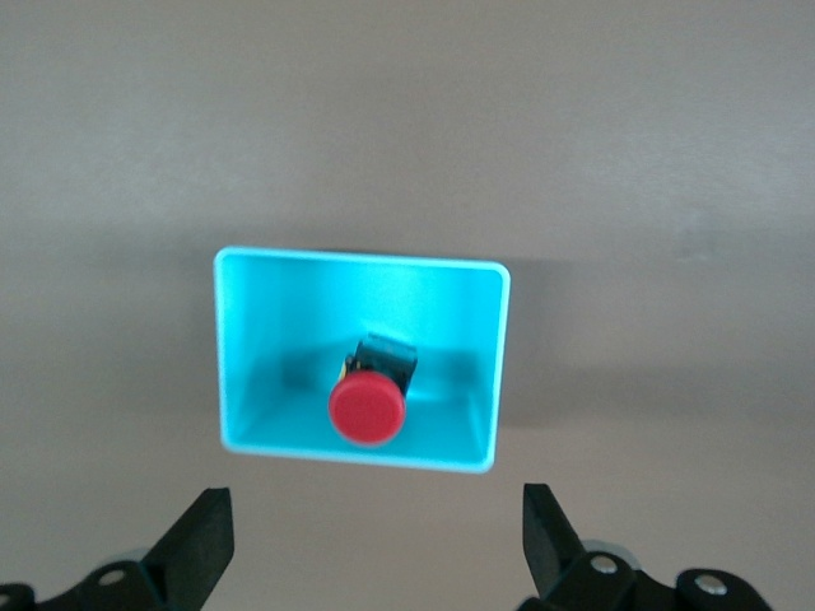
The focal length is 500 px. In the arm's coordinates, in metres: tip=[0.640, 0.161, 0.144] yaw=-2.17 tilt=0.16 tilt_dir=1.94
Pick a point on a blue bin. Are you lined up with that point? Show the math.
Blue bin: at (296, 311)
Where the gripper would land: (409, 385)
Gap right in the picture ≈ -0.077 m
Gap up in the picture ≈ 0.028 m
Picture right, in the arm's axes = (cos(yaw), sin(yaw)) = (cos(-2.17), sin(-2.17)) = (-0.564, -0.826)
Picture up, in the arm's axes = (-sin(yaw), cos(yaw)) = (0.826, -0.564)
Move = gap right × picture right + gap up × picture up = -0.077 × (-0.564, -0.826) + 0.028 × (0.826, -0.564) = (0.067, 0.048) m
Goal = tip + move = (0.640, 0.161) + (0.067, 0.048) = (0.707, 0.209) m
Length of the move = √(0.067² + 0.048²) = 0.082 m
Lined up (within 0.02 m)? 0.082 ≥ 0.02, so no
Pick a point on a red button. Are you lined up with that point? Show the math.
Red button: at (366, 404)
Where the gripper would land: (409, 385)
Gap right in the picture ≈ -0.019 m
Gap up in the picture ≈ 0.000 m
Picture right, in the arm's axes = (cos(yaw), sin(yaw)) = (cos(-2.17), sin(-2.17)) = (-0.564, -0.826)
Picture up, in the arm's axes = (-sin(yaw), cos(yaw)) = (0.826, -0.564)
Move = gap right × picture right + gap up × picture up = -0.019 × (-0.564, -0.826) + 0.000 × (0.826, -0.564) = (0.011, 0.016) m
Goal = tip + move = (0.640, 0.161) + (0.011, 0.016) = (0.651, 0.177) m
Length of the move = √(0.011² + 0.016²) = 0.019 m
Lined up (within 0.02 m)? 0.019 < 0.02, so yes
